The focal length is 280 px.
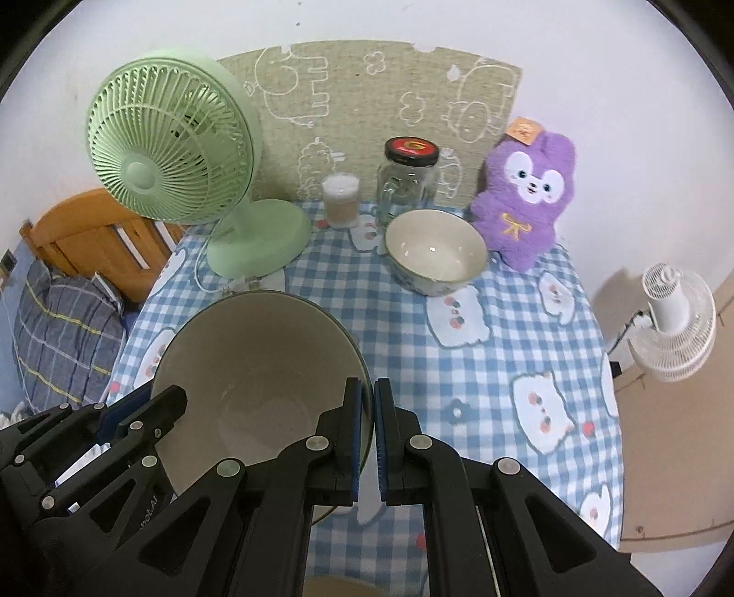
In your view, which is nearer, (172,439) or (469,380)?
(172,439)

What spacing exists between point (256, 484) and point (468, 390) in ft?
0.877

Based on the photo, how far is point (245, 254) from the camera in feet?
1.220

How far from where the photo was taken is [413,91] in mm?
292

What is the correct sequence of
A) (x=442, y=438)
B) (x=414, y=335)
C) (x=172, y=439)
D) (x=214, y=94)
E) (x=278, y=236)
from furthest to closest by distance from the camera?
1. (x=278, y=236)
2. (x=414, y=335)
3. (x=442, y=438)
4. (x=214, y=94)
5. (x=172, y=439)

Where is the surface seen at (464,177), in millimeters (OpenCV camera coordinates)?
(161, -225, 401)

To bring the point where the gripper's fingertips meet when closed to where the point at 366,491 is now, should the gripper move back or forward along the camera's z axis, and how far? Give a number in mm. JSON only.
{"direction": "forward", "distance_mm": 103}

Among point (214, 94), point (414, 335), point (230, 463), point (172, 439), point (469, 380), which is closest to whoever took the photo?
point (230, 463)

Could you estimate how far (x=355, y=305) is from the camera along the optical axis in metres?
0.348

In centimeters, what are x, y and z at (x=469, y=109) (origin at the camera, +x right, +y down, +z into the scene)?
(14.8, -29.1, 30.3)

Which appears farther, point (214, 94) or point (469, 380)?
point (469, 380)

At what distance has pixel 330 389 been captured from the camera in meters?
0.146

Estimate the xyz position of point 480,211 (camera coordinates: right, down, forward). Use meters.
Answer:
(0.169, -0.151, 0.367)

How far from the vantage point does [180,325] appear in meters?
0.327

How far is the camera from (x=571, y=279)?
37.7 cm

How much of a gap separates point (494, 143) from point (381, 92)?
0.184 metres

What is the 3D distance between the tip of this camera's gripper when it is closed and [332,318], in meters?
0.039

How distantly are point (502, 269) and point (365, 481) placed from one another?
342 millimetres

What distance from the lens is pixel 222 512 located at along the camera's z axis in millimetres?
49

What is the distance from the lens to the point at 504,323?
1.096 feet

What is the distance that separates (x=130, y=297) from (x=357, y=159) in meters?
0.865

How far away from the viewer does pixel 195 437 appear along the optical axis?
13.4cm

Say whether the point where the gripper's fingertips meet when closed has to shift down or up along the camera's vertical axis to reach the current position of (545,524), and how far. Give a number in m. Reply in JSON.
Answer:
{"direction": "down", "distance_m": 0.017}

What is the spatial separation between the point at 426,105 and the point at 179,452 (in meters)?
0.455

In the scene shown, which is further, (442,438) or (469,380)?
(469,380)

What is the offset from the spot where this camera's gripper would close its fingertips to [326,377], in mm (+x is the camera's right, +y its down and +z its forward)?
(-21, -3, 18)

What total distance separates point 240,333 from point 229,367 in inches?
0.97
